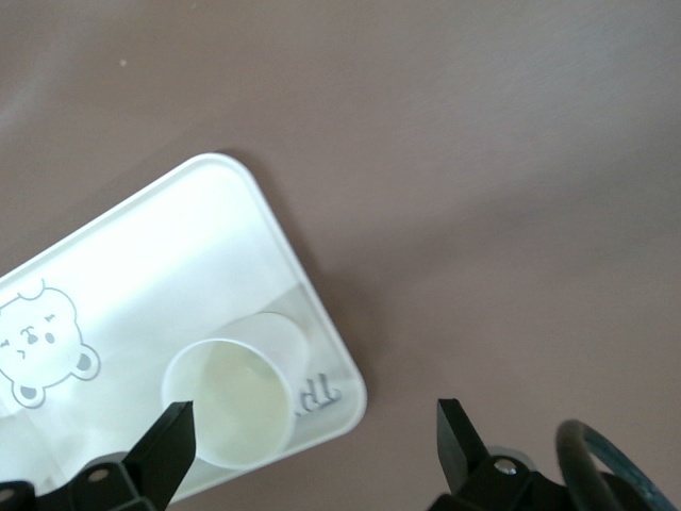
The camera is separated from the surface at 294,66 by 27.2 centimetres.
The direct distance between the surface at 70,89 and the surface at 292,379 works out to 26.1 centimetres.
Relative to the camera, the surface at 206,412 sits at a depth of 24.9 centimetres.
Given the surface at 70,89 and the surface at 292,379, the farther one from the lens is the surface at 70,89.
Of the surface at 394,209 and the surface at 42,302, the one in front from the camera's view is the surface at 394,209.
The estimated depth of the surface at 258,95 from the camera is 27.9 centimetres.
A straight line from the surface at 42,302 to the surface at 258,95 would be 23.6 centimetres long.
